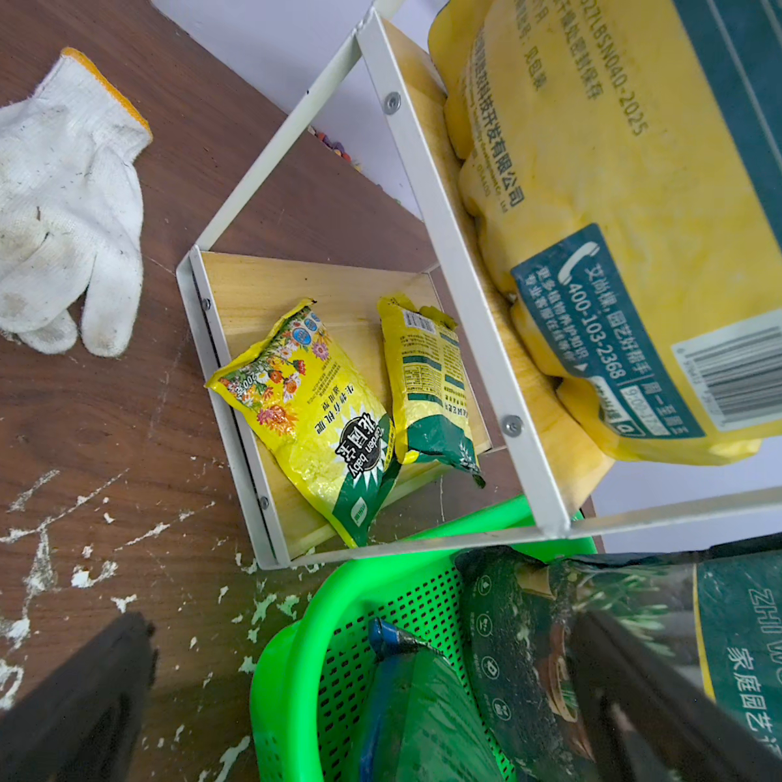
the green basket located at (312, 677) lateral offset from jaws: 1.8 centimetres to the left
end effector to the yellow-and-green fertilizer bag located at (317, 416) axial: 18.5 centimetres
the yellow-and-green fertilizer bag located at (317, 416) side-to-side offset from the gripper axis: 2.4 centimetres to the left
the green basket ahead of fingertips along the tool axis: 4.9 centimetres
